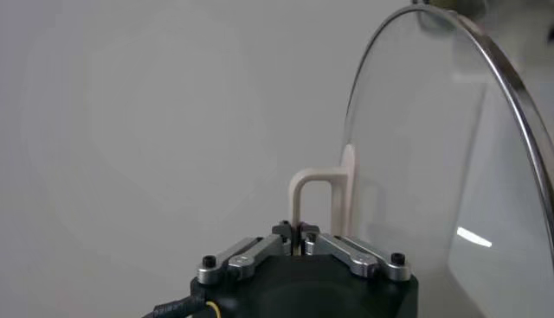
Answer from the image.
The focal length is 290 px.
Q1. Does the gap between the lens and the point at [113, 118] exceed 1000 mm?
A1. nope

Q2. How far into the scene is the point at [214, 34], counting from the camera? Measure in millimeters. Digits only.
A2. 568

Q3. What's the distance from my viewpoint to the point at [144, 149]? Measure in millimeters. Digits only.
A3. 600

Q4. Any idea how far the point at [154, 156] is from the point at [144, 149]? Measure in millimeters. Digits only.
A4. 27

